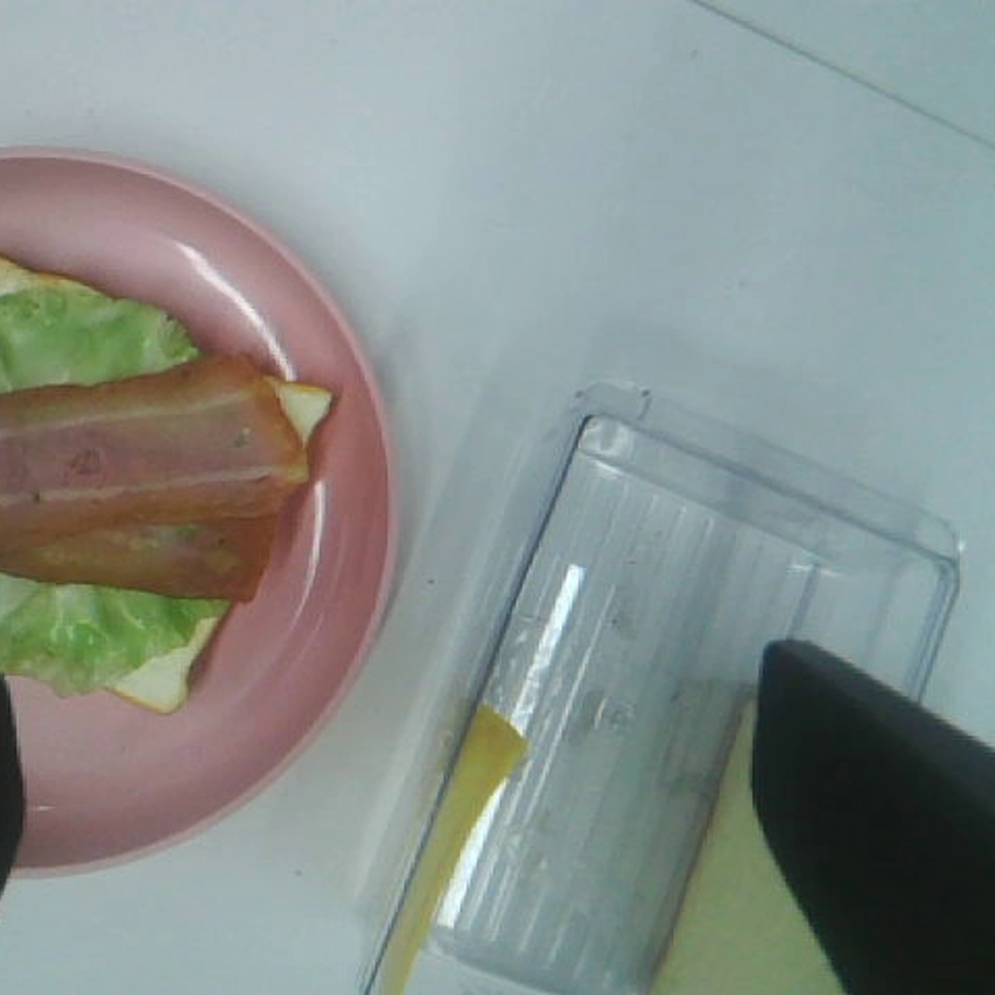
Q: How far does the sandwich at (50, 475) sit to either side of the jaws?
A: left by 3.4 in
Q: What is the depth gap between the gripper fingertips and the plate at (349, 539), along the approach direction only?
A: 7.6 in
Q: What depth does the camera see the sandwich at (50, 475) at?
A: 11.6 in
